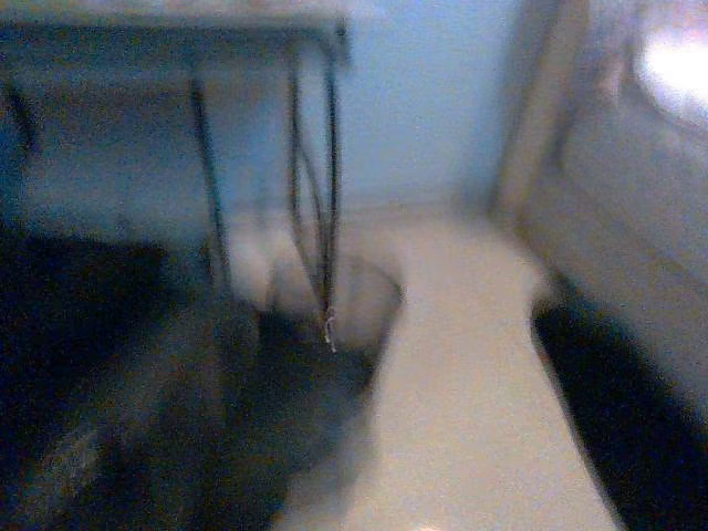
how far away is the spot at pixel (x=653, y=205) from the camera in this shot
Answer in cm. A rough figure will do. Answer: 95
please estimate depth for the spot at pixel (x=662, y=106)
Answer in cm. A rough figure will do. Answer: 94
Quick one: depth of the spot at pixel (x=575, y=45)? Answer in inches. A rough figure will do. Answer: 40
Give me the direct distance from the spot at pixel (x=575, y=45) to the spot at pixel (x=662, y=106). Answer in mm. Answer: 233
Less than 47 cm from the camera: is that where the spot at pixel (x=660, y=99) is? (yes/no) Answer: no
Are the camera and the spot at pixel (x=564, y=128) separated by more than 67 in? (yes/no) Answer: no
